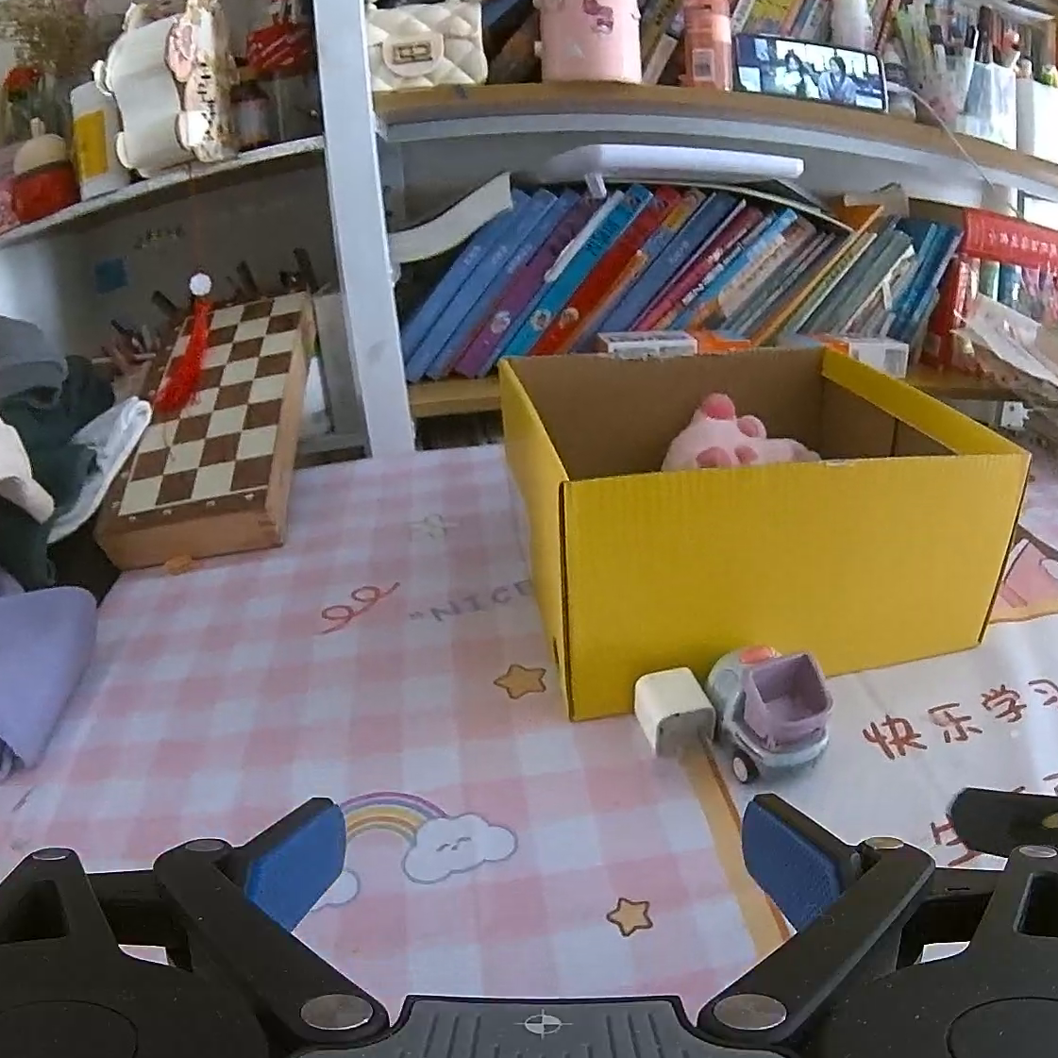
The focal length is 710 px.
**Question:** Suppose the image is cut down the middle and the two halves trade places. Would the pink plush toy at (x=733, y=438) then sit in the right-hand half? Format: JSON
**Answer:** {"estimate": "no"}

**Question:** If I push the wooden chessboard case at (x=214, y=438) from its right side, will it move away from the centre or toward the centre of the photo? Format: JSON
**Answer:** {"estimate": "away from the centre"}

